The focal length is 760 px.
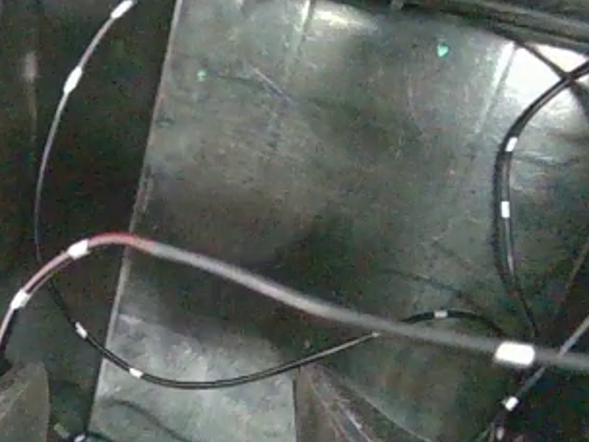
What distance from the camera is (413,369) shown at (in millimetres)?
182

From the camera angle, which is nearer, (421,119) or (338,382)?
(338,382)

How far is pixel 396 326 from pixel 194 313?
4.8 cm

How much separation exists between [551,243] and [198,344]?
0.083m

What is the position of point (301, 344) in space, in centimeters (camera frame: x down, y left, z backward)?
(3.0, -0.1, -18.4)

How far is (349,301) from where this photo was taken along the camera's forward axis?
0.590 ft

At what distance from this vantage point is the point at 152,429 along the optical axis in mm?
195

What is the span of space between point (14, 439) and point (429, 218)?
0.101 metres

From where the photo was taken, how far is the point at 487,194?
17.1 cm

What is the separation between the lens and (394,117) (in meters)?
0.169

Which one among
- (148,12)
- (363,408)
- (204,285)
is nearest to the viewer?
(363,408)

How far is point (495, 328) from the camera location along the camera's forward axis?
6.93 inches

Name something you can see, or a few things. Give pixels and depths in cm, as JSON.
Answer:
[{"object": "black bin", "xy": [332, 63], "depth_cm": 16.9}]

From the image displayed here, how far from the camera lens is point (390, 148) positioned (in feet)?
0.561

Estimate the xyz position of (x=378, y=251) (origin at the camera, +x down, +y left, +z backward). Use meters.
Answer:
(0.007, -0.018, -0.176)

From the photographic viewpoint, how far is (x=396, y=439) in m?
0.102

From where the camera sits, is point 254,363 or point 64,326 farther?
point 254,363
